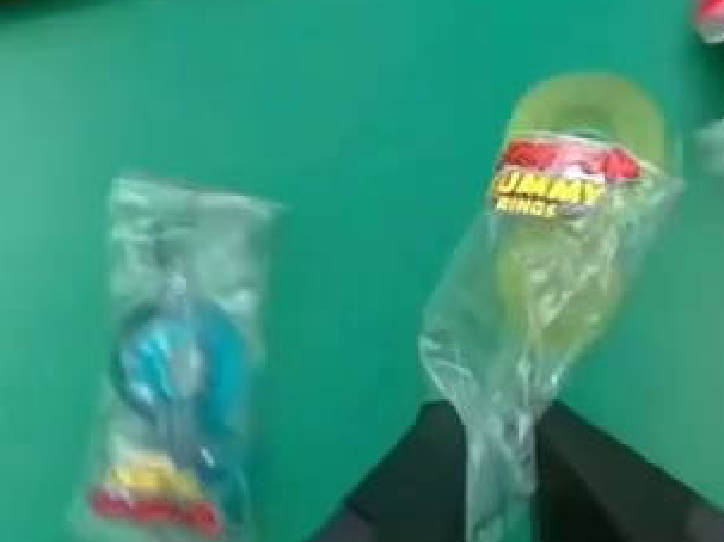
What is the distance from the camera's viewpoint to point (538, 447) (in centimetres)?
9.0

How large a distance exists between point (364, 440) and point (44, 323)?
7.3 cm

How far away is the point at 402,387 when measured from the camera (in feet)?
0.486

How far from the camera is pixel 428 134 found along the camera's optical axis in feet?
0.525

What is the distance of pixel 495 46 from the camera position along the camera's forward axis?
0.162m

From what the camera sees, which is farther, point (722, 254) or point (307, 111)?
point (307, 111)

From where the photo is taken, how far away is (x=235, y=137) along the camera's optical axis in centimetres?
16.8

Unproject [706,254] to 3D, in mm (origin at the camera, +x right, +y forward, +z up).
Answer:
(66, 144, 3)

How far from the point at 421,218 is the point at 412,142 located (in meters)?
0.017

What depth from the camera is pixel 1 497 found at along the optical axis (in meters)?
0.158

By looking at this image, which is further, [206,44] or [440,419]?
[206,44]

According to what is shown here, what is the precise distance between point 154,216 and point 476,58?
7.5 cm

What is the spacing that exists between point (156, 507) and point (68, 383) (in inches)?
1.34

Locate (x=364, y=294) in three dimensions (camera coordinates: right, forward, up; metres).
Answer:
(0.001, 0.154, -0.005)

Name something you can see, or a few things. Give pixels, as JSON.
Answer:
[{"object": "yellow-green gummy ring", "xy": [555, 225]}]

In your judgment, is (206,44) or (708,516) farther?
(206,44)

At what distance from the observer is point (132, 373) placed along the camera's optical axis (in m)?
0.155

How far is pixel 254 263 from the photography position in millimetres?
157
